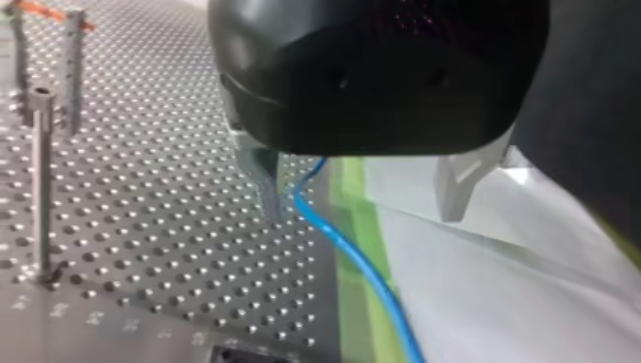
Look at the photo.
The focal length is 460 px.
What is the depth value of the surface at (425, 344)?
347 mm
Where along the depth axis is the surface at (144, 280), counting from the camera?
302 mm
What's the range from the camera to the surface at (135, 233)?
332 mm
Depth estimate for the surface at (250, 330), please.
302 mm
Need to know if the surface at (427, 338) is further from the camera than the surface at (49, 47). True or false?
false
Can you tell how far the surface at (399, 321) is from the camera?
354 mm
